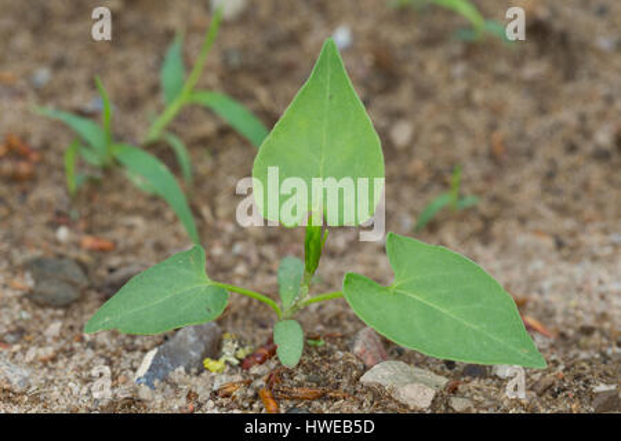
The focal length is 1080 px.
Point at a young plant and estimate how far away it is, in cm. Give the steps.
Pixel: (395, 312)
Opposite edges: (138, 274), (511, 299)
Size in the image = √((511 - 138)² + (299 - 274)²) = 374 px
Physical size ≈ 5.2 cm
Distance = focal length · physical size / size in the image = 1080 · 5.2 / 374 = 15.0 cm
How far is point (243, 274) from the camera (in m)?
0.189
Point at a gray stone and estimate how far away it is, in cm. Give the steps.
Pixel: (406, 382)
Opposite edges: (366, 372), (439, 389)
Size in the image = √((439 - 366)² + (389 - 372)²) = 75 px
Physical size ≈ 1.1 cm
Distance = focal length · physical size / size in the image = 1080 · 1.1 / 75 = 15.8 cm
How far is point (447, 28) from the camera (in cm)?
24.7
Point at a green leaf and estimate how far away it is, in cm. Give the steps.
Pixel: (442, 308)
Opposite edges: (349, 273), (544, 360)
Size in the image = √((544 - 349)² + (360 - 273)²) = 214 px
Physical size ≈ 2.9 cm
Distance = focal length · physical size / size in the image = 1080 · 2.9 / 214 = 14.6 cm
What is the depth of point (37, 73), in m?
0.230
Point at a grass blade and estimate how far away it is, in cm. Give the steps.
Pixel: (158, 182)
Opposite edges: (124, 145), (199, 241)
Size in the image = √((199 - 124)² + (241 - 145)²) = 122 px
Physical size ≈ 2.1 cm
Distance = focal length · physical size / size in the image = 1080 · 2.1 / 122 = 18.6 cm
